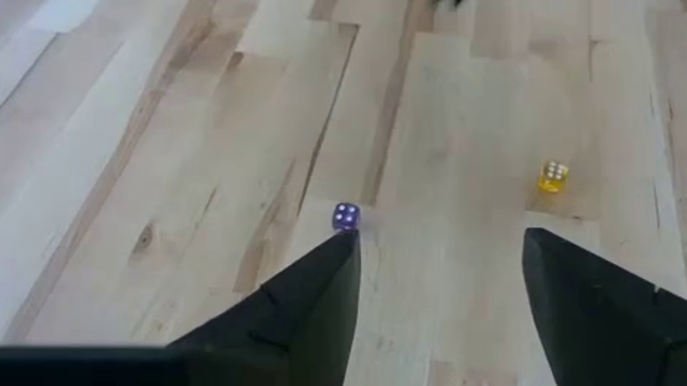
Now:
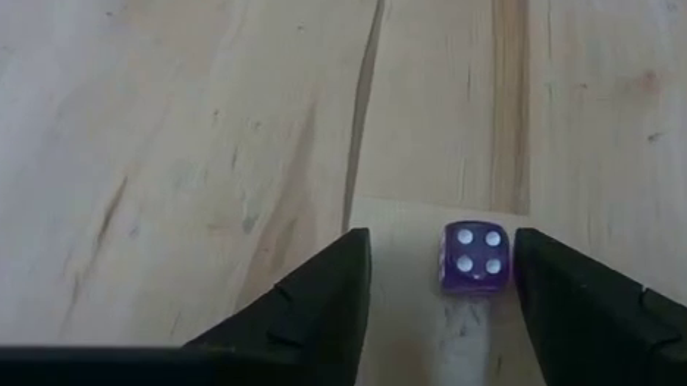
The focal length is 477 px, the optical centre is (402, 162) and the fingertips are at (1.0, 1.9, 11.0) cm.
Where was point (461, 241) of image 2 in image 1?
[340, 209]
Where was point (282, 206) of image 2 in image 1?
[276, 200]
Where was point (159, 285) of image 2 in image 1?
[227, 225]
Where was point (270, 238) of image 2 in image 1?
[269, 212]
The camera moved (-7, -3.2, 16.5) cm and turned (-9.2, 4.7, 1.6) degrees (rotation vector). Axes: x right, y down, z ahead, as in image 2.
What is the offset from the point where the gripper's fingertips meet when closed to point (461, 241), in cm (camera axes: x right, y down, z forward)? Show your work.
Same point in image 1: (340, 209)
Lens distortion: small
Without the rotation = (340, 209) rotated by (9.2, -4.7, -1.6) degrees = (300, 135)
Disparity in x = 300 - 461 = -161 px
Pixels from centre = 300 - 402 = -102 px
Depth = (focal length * move right - pixels from centre * move ahead) / disparity = (477 * (-7) - (-102) * 16.5) / (-161) = (-3339 - (-1683)) / (-161) = -1656 / (-161) = 10.3 cm
Right of the camera = (x - centre x) * depth / focal length = (461 - 402) * 10.3 / 477 = 1.3 cm
Down from the camera = (y - centre y) * depth / focal length = (241 - 162) * 10.3 / 477 = 1.7 cm
From the fingertips = (right, down, depth) - fingertips = (1.3, 1.7, 10.3) - (1.0, 1.9, 11.0) = (0.3, -0.2, -0.7) cm
Between the fingers? yes
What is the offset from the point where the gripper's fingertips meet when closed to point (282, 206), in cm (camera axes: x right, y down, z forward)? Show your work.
Same point in image 1: (276, 200)
Lens distortion: small
Without the rotation = (276, 200) rotated by (9.2, -4.7, -1.6) degrees = (233, 127)
Disparity in y = 127 - 206 = -79 px
Pixels from centre = 127 - 162 = -35 px
Depth = (focal length * move down - pixels from centre * move ahead) / disparity = (477 * (-3.2) - (-35) * 16.5) / (-79) = (-1526.4 - (-577.5)) / (-79) = -948.9 / (-79) = 12.0 cm
Right of the camera = (x - centre x) * depth / focal length = (282 - 402) * 12.0 / 477 = -3.0 cm
Down from the camera = (y - centre y) * depth / focal length = (206 - 162) * 12.0 / 477 = 1.1 cm
From the fingertips = (right, down, depth) - fingertips = (-3.0, 1.1, 12.0) - (1.0, 1.9, 11.0) = (-4.0, -0.8, 1.0) cm
Between the fingers? maybe
